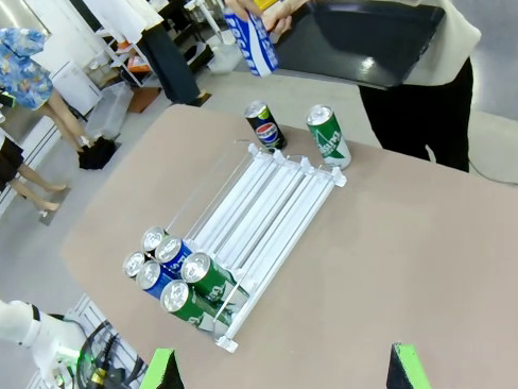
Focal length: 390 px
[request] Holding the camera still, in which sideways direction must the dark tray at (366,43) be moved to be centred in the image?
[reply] left
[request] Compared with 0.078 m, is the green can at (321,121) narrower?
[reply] yep
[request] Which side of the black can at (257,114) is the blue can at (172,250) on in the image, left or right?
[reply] left
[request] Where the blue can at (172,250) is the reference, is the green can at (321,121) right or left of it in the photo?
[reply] right
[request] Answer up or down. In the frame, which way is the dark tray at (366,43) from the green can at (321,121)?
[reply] up
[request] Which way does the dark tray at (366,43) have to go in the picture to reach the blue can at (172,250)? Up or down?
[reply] down
